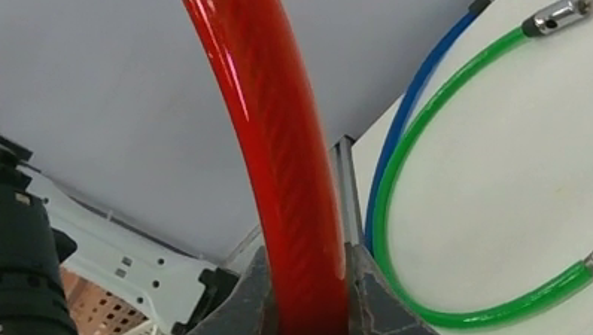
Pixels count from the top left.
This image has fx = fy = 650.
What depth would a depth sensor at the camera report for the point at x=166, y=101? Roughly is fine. About 0.78 m from the camera.
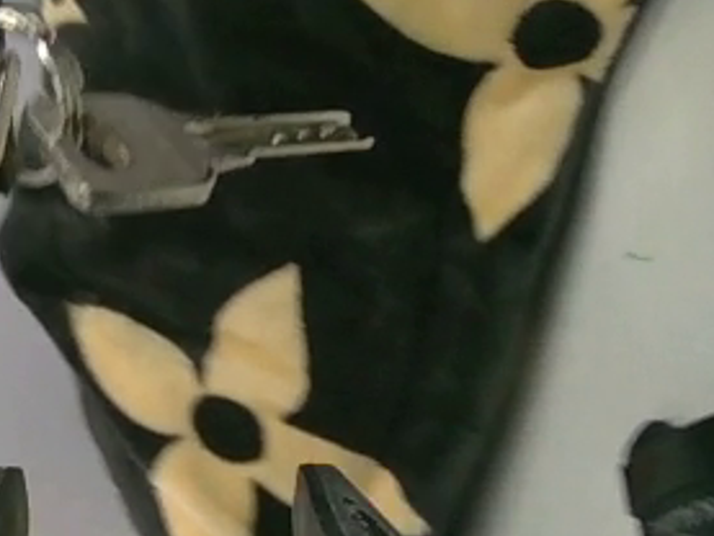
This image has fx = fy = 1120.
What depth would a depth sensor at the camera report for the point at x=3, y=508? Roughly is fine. About 0.12 m from the camera.
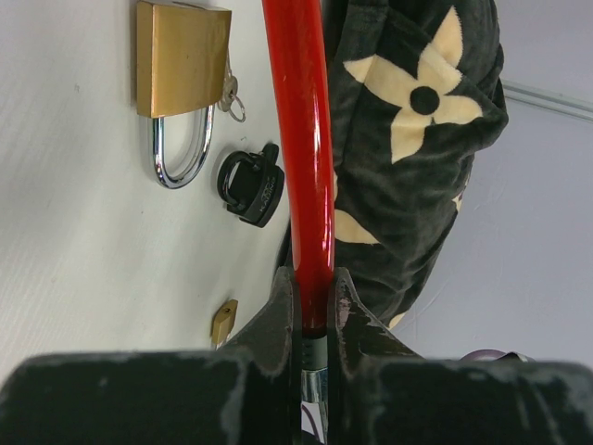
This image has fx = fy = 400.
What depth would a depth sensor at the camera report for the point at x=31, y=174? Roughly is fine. About 0.16 m from the camera.
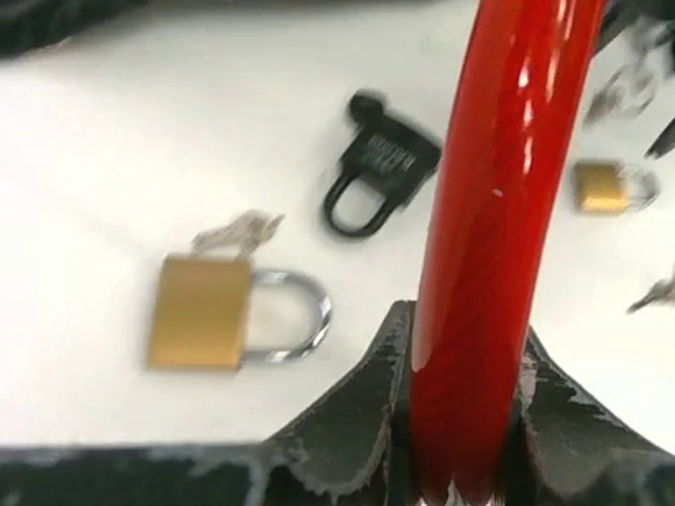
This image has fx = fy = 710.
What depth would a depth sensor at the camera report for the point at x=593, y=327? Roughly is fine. About 0.44 m from the camera.
